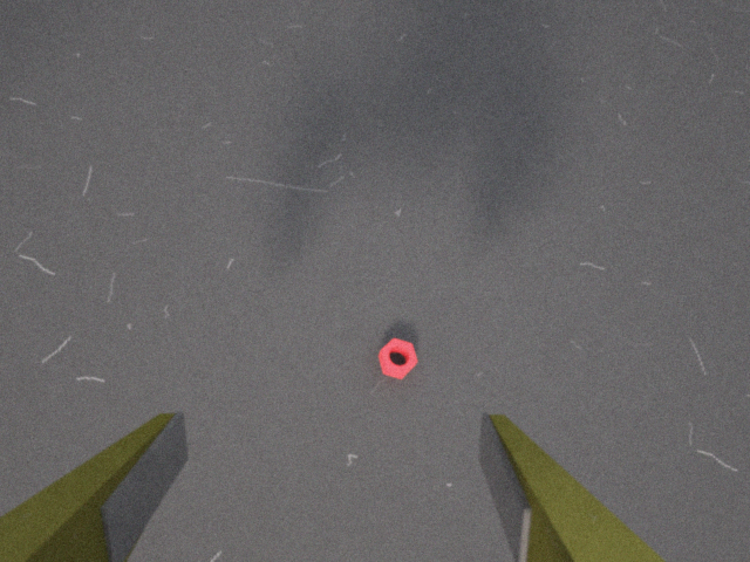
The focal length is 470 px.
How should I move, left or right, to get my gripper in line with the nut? Right
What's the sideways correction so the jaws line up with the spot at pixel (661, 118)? 0.187 metres right
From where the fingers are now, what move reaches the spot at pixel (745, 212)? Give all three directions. 0.216 metres right, 0.040 metres up, 0.157 metres forward
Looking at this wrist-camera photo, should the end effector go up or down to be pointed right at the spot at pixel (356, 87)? Up
